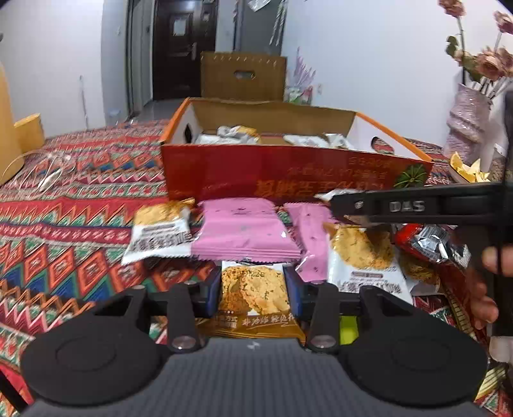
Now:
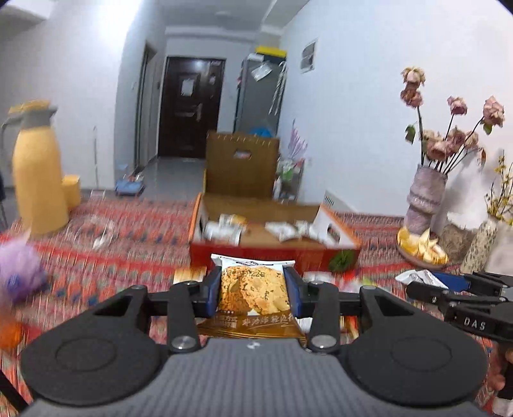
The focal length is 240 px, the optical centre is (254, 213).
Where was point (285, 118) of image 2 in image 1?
[288, 48]
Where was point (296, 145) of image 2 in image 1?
[302, 73]
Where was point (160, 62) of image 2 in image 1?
[148, 6]
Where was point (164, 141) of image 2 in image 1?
[159, 84]
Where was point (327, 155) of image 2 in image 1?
[339, 81]
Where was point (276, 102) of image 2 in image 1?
[277, 32]
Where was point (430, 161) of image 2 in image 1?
[474, 82]
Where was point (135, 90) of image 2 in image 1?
[122, 35]
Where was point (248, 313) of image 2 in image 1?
moved
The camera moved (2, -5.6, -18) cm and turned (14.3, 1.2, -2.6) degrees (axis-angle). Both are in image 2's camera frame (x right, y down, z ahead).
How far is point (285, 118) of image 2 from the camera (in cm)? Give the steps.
Same point in image 1: (288, 48)
Lens distortion: too large to triangulate
Depth ≈ 269.7 cm
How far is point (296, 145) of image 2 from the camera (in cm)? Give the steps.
Same point in image 1: (302, 73)
Lens distortion: too large to triangulate
Depth ≈ 233.2 cm
